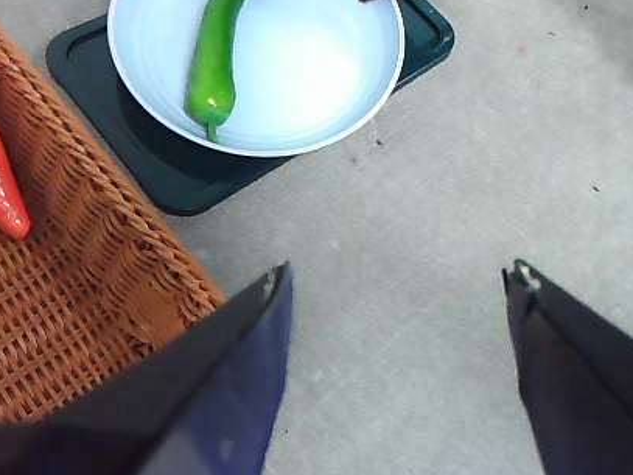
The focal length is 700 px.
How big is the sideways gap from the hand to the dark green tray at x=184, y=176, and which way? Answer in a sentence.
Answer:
Laterally, the dark green tray at x=184, y=176 lies away from the gripper tips by 140 mm to the left.
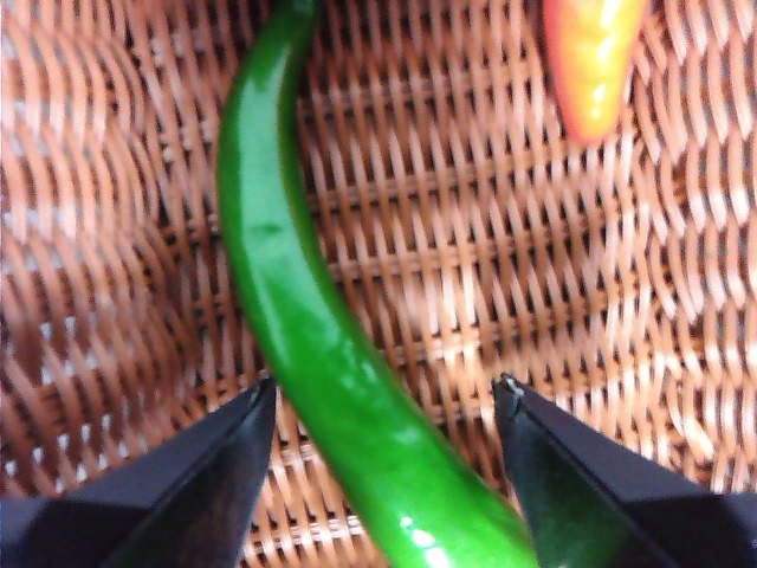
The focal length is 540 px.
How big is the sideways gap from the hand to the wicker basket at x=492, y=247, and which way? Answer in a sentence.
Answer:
Laterally, the wicker basket at x=492, y=247 lies away from the gripper tips by 28 mm to the right.
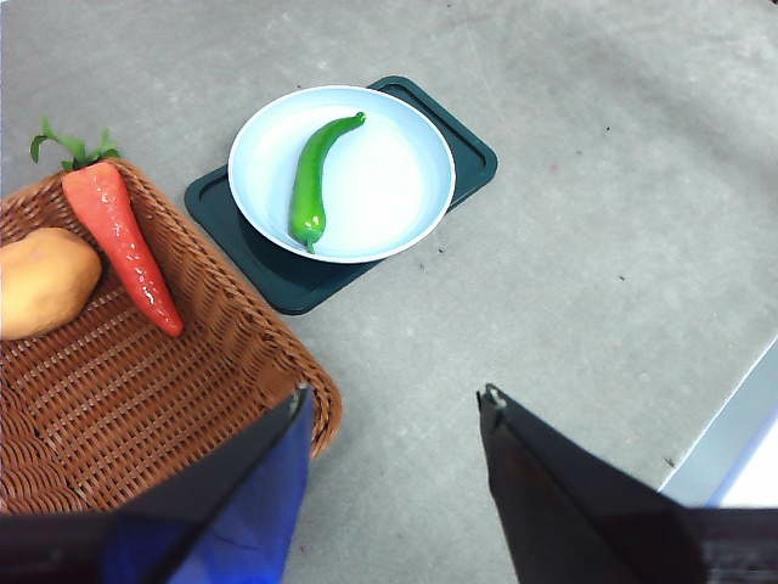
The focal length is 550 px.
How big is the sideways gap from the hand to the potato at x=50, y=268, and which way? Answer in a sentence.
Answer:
Laterally, the potato at x=50, y=268 lies away from the gripper tips by 237 mm to the left.
